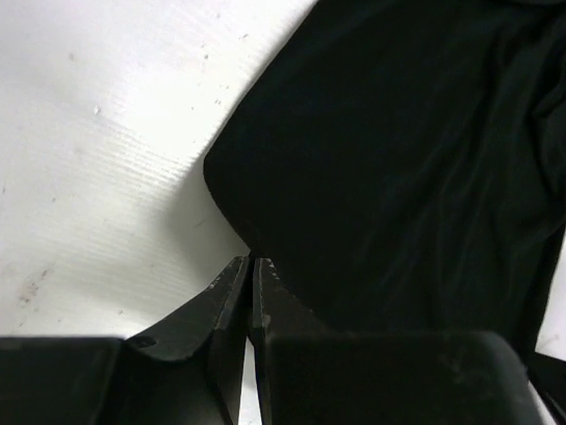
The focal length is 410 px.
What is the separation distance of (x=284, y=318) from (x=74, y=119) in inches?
5.91

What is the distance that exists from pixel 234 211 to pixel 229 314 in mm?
139

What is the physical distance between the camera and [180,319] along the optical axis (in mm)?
87

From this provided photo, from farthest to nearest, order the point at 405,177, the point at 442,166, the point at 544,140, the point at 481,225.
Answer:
the point at 544,140
the point at 481,225
the point at 442,166
the point at 405,177

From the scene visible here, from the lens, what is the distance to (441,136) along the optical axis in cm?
33.2

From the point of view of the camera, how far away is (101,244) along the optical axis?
0.19 metres

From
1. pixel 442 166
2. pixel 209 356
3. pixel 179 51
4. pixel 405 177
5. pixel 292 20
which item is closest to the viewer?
pixel 209 356

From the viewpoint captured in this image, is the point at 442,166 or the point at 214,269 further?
the point at 442,166

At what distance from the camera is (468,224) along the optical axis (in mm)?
359

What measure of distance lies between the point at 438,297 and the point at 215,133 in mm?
229

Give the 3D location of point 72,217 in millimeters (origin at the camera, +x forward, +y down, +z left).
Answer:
(183, 2, 98)

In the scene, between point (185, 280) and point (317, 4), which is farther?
point (317, 4)

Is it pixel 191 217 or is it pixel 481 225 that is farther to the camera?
pixel 481 225

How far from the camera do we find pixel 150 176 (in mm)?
203

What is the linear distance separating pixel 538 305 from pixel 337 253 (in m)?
0.29

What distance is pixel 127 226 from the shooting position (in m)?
0.20

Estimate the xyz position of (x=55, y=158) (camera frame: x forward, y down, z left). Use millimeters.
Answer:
(178, -24, 103)

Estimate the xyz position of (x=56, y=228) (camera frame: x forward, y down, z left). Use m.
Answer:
(0.179, 0.007, 0.103)

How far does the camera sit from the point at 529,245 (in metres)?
0.42

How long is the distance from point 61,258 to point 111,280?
25mm

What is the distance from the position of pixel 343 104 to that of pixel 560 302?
15.35 inches

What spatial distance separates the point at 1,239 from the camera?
167mm

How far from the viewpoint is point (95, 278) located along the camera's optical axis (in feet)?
0.62
